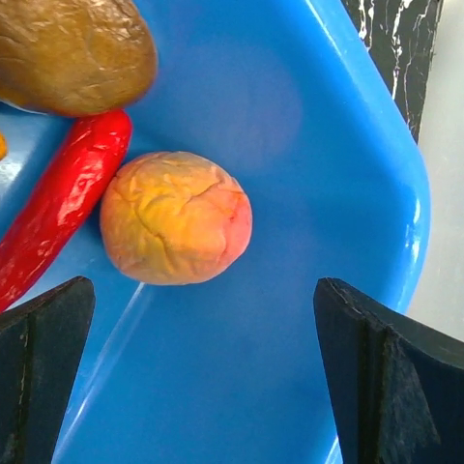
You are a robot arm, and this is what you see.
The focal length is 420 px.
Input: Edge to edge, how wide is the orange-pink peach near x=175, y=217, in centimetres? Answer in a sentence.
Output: Edge to edge, the orange-pink peach near x=175, y=217 spans 6.6 cm.
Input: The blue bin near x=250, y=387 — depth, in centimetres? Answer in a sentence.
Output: In this image, the depth of the blue bin near x=250, y=387 is roughly 17.9 cm.
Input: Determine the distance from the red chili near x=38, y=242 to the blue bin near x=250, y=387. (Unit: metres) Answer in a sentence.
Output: A straight line from the red chili near x=38, y=242 to the blue bin near x=250, y=387 would be 0.107 m long.
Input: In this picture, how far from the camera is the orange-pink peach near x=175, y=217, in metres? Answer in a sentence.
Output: Relative to the camera, the orange-pink peach near x=175, y=217 sits at a depth of 0.169 m.
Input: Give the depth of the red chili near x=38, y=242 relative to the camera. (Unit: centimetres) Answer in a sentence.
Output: Relative to the camera, the red chili near x=38, y=242 sits at a depth of 16.7 cm.
